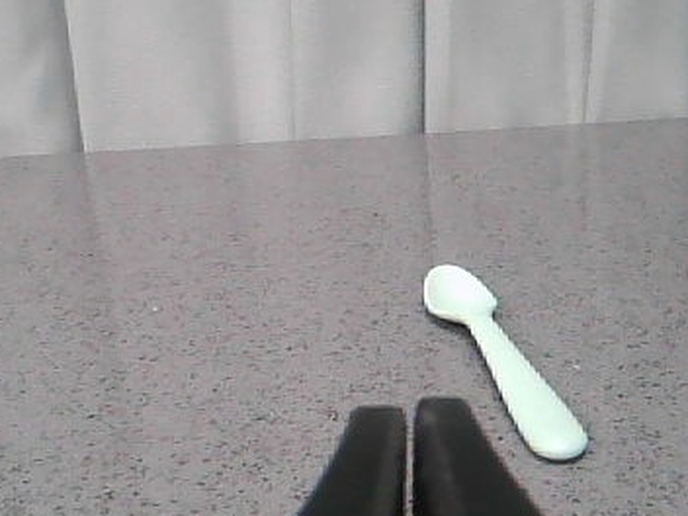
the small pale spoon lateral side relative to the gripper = right
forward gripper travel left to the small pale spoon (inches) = 12.4
